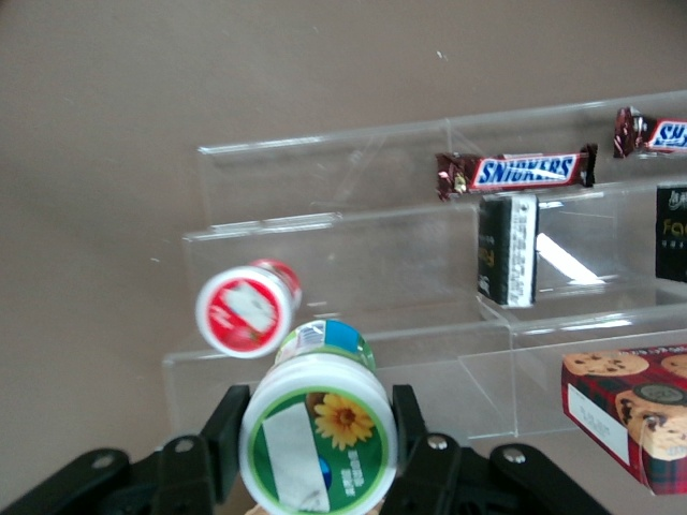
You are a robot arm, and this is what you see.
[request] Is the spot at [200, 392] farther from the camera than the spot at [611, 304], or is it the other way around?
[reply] the spot at [611, 304]
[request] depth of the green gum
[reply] 131 mm
